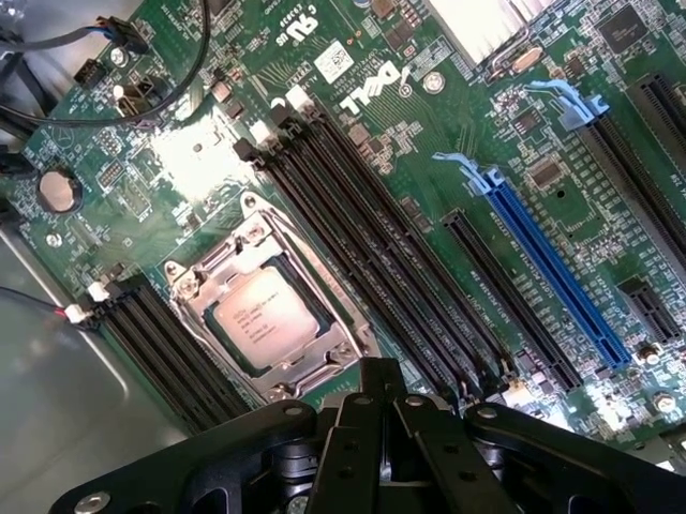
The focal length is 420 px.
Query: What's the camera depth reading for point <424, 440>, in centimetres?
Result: 9.0cm
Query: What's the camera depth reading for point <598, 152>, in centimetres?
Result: 15.4cm
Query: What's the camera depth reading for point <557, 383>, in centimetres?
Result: 18.4cm
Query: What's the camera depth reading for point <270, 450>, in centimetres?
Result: 9.6cm
